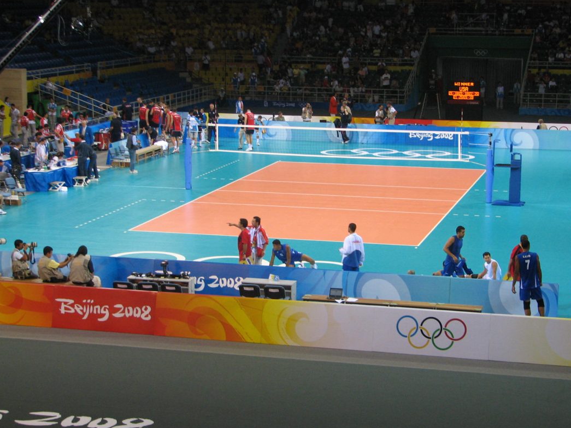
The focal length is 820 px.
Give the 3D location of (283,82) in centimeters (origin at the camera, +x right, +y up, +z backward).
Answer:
(-9, 756, -4719)

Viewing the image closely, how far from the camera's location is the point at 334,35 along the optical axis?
50.2 m

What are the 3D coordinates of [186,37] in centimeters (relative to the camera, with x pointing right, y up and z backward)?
(-601, 1075, -5023)

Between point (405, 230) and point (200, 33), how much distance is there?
107ft

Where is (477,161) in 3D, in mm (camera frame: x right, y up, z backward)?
(7518, 2046, -32147)

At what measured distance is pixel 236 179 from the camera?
92.0 ft

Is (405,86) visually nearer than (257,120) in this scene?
No

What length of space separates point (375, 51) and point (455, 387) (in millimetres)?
38246

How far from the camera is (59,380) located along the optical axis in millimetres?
12184

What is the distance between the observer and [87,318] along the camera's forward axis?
46.7 feet

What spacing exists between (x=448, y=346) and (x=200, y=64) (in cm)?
3844

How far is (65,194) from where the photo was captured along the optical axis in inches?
996

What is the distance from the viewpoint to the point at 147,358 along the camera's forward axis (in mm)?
13006

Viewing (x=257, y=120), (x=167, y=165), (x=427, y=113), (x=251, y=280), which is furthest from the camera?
(x=427, y=113)

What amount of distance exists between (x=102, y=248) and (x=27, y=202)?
5948 mm

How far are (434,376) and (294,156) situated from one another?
71.5ft

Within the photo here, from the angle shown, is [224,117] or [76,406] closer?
[76,406]

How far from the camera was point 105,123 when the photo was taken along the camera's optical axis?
33.1 metres

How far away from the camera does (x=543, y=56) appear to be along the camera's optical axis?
46315mm

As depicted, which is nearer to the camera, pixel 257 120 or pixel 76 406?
pixel 76 406

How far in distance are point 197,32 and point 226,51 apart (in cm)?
241

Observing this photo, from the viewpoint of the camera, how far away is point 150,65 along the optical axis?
46.9 m

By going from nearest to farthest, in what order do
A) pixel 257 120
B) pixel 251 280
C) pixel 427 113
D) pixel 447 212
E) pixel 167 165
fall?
pixel 251 280
pixel 447 212
pixel 167 165
pixel 257 120
pixel 427 113
